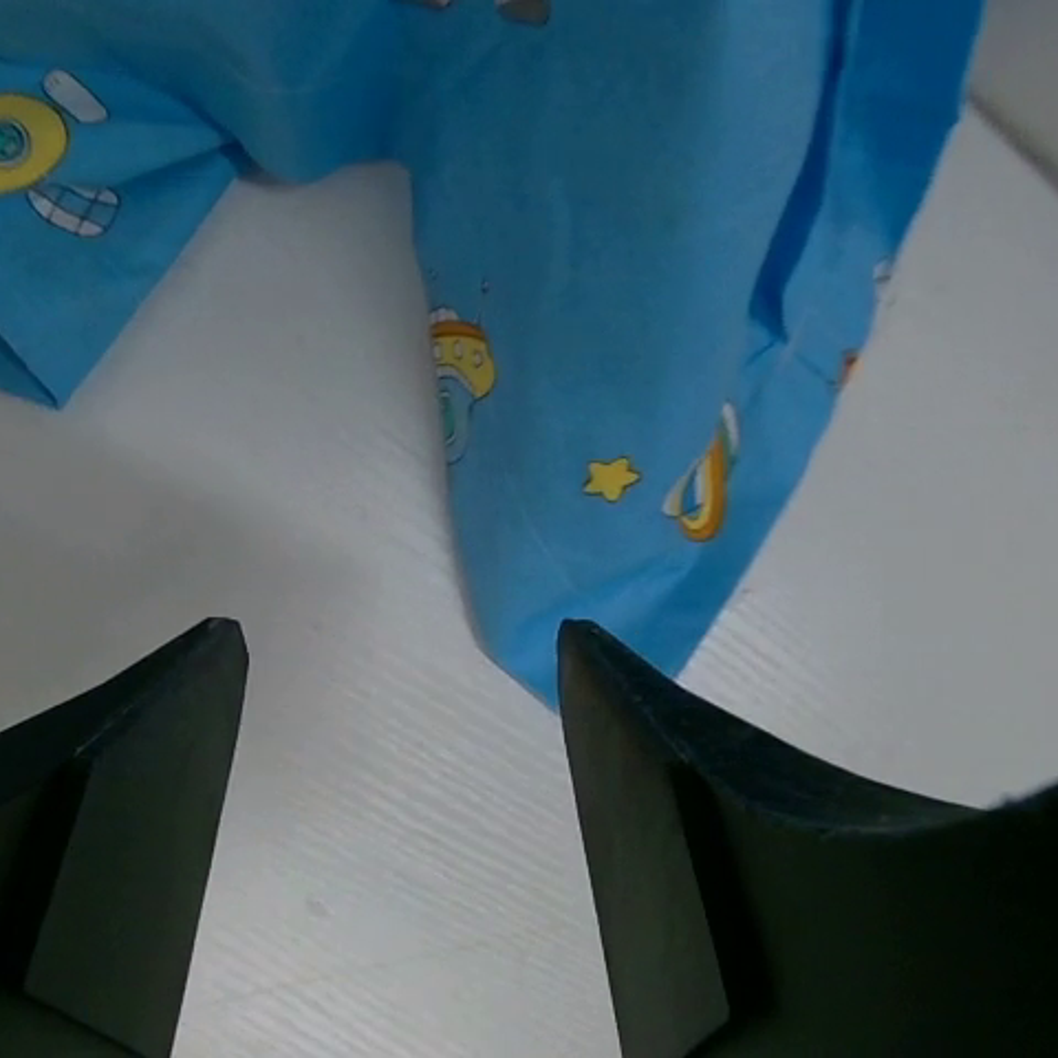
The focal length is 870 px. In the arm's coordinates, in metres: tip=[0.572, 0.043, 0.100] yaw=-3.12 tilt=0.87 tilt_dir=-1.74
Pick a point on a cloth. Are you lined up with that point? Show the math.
Cloth: at (671, 188)
Spot straight below the gripper: (344, 594)
Error right in the picture ≈ 0.050 m
Error up in the picture ≈ 0.078 m
Picture right, in the arm's axes = (cos(yaw), sin(yaw)) = (cos(-3.12), sin(-3.12)) = (-1.000, -0.022)
Picture up, in the arm's axes = (-sin(yaw), cos(yaw)) = (0.022, -1.000)
Move = error right · picture right + error up · picture up = 0.050 · (-1.000, -0.022) + 0.078 · (0.022, -1.000) = (-0.048, -0.079) m
Goal = tip + move = (0.572, 0.043) + (-0.048, -0.079) = (0.524, -0.036) m
Length of the move = √((-0.048)² + (-0.079)²) = 0.092 m
Lined up (within 0.02 m)? 0.092 ≥ 0.02, so no
